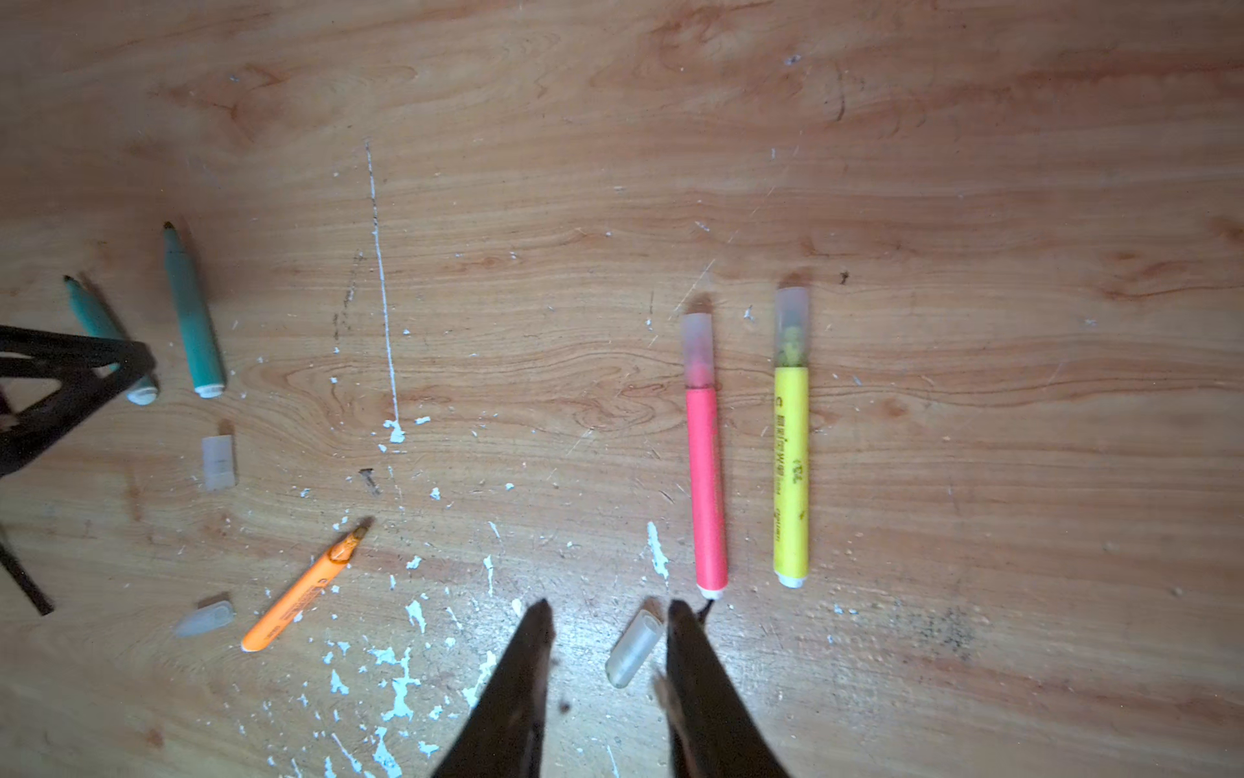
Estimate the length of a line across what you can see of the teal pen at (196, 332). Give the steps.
Real size ≈ 12.5 cm
Opposite edges: (169, 222), (213, 397)
Size in the image = √((213 − 169)² + (397 − 222)²) = 180 px
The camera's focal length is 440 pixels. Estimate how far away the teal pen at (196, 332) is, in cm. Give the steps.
Distance = focal length × real size / size in the image = 440 × 12.5 / 180 = 30.6 cm
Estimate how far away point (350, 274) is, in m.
0.284
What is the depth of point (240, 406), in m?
0.308
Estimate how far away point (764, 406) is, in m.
0.222
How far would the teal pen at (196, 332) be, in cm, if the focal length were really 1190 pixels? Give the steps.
Distance = focal length × real size / size in the image = 1190 × 12.5 / 180 = 82.6 cm
